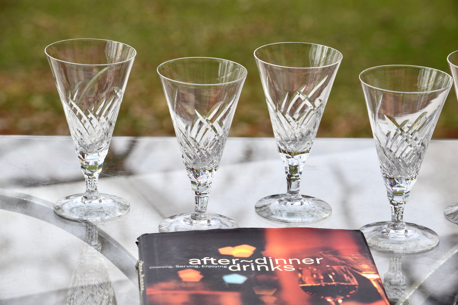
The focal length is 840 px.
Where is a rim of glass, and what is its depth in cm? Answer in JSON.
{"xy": [407, 92], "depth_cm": 63.7}
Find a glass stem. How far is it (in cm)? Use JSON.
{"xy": [398, 202], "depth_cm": 67.7}
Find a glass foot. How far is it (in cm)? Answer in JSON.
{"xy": [195, 225], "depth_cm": 68.8}
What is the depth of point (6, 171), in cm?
78.1
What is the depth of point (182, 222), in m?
0.69
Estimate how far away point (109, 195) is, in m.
0.74
